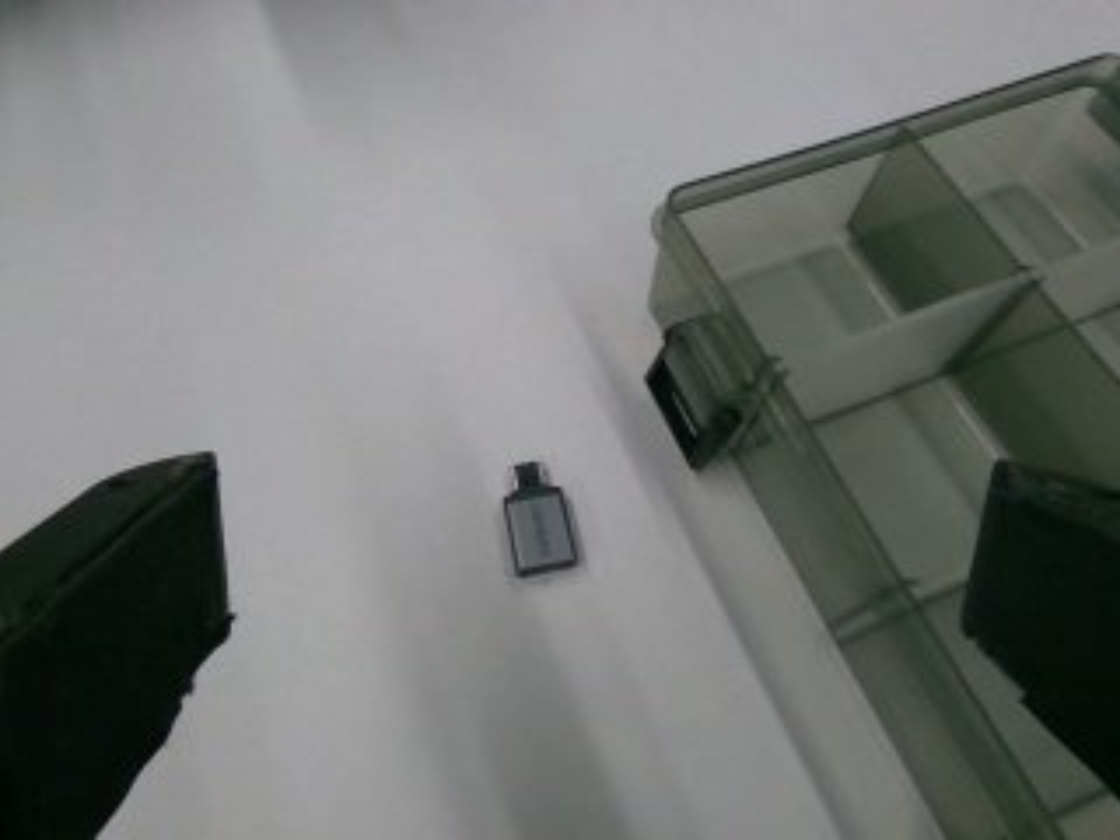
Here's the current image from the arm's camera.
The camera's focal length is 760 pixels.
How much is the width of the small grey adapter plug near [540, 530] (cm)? 1.5 cm.
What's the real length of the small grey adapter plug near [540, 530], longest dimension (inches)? 1.0 in.
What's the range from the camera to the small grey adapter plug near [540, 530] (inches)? 6.8 in.
